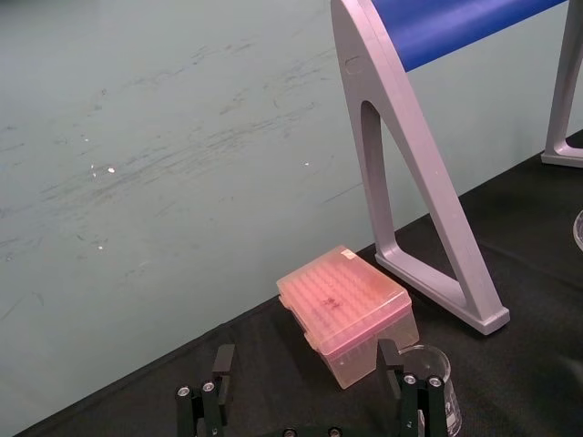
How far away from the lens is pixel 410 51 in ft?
0.878

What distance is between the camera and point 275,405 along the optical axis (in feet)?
1.000

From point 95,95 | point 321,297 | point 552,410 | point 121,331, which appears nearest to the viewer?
point 552,410

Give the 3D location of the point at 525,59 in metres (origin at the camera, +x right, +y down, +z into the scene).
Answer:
(0.497, -0.344, 0.772)

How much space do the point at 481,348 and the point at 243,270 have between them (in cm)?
53.2

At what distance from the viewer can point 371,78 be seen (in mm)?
272

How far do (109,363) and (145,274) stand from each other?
0.210 metres

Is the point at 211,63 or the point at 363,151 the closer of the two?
the point at 363,151

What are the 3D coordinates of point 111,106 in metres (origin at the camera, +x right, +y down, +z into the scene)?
(-0.297, -0.182, 0.583)

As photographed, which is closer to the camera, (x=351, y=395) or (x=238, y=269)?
(x=351, y=395)

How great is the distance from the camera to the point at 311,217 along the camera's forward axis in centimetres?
74.5

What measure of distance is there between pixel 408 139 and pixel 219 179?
0.464 metres

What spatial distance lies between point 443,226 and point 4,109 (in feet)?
2.098

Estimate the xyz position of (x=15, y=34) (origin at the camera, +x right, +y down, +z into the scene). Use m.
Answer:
(-0.405, -0.269, 0.522)

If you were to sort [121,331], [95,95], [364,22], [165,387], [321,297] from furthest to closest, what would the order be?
[121,331] > [95,95] > [165,387] > [321,297] > [364,22]

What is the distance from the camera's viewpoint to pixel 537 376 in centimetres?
23.3

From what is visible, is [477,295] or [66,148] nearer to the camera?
[477,295]

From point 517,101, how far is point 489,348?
0.747 m

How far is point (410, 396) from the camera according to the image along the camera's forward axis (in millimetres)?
139

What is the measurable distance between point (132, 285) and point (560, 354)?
65.7 cm

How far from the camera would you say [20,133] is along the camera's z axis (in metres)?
0.557

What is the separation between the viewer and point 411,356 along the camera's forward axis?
9.34 inches

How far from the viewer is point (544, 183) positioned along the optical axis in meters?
0.408
